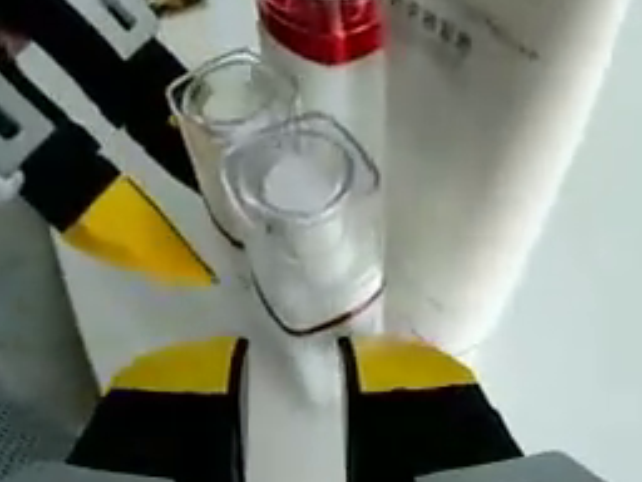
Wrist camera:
What distance separates the spot at 482,11 from the camera? (in cm) Digits only.
7
Compute the depth of the spot at 578,325 in camera coordinates. (in cm) Digits only.
20
Depth of the spot at 585,74 from the viewer? (in cm) Digits only.
7
Could you check if the spot at 635,297 is closer to the camera than 14 cm?
no
Judging from the image, how far is the spot at 482,11 from the spot at 578,325? (in cm) Digits only.
17
quick check: the spot at 81,287 or the spot at 615,347 closer to cam?
spot at 615,347
Estimate the real-world distance between the spot at 81,287 and the spot at 615,347. (in cm) Digits only.
23
